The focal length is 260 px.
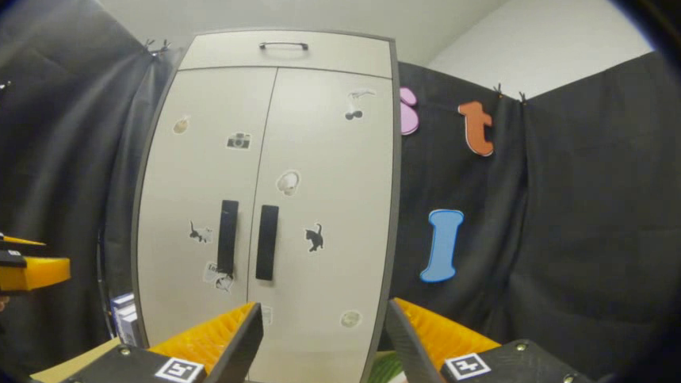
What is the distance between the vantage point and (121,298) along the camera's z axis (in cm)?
43.4

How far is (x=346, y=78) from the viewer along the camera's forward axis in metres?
0.508

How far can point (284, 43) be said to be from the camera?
0.499 metres

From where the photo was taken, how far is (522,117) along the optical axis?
40.04 inches

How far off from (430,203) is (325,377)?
0.729 meters

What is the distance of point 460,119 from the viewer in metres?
0.963

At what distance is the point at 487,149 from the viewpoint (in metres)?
0.963

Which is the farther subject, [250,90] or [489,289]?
[489,289]

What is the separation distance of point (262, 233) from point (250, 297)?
0.503 ft

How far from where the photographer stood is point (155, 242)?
1.324 ft

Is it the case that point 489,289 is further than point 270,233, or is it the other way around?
point 489,289

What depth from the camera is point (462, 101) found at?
984 mm

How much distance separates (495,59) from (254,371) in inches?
85.39

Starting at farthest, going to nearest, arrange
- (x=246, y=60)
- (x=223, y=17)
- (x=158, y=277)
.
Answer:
(x=223, y=17) → (x=246, y=60) → (x=158, y=277)

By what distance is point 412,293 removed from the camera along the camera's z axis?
0.867m

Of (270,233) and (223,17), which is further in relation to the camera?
(223,17)

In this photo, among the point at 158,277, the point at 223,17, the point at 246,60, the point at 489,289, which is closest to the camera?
the point at 158,277

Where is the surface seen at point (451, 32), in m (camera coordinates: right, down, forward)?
(1.024, -1.607, 1.697)

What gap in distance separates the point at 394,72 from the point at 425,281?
805 mm

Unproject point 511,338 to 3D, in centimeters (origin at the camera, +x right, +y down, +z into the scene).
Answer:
(82.3, 75.6, 79.3)

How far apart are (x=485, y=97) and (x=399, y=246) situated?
35.66 inches

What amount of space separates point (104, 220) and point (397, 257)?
1184mm

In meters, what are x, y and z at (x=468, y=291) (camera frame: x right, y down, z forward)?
(0.542, 0.463, 0.890)
